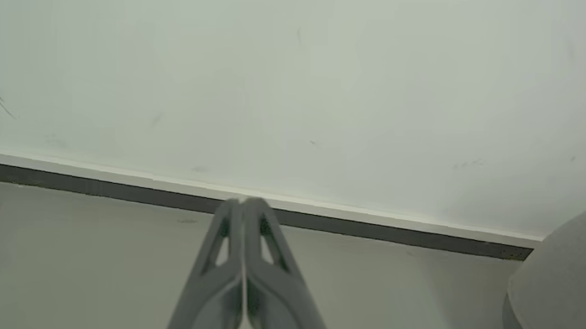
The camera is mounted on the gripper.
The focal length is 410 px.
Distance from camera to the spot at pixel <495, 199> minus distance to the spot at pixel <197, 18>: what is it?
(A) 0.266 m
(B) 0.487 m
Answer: (A)
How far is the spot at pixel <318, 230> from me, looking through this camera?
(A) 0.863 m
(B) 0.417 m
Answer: (A)
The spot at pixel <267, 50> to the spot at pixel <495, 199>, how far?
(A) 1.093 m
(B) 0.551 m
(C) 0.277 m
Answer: (B)
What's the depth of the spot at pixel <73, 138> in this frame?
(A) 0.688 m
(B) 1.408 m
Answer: (A)
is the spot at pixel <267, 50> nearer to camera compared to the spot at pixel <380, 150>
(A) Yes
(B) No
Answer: (A)
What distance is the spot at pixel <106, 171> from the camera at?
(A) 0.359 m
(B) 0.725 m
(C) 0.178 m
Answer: (B)
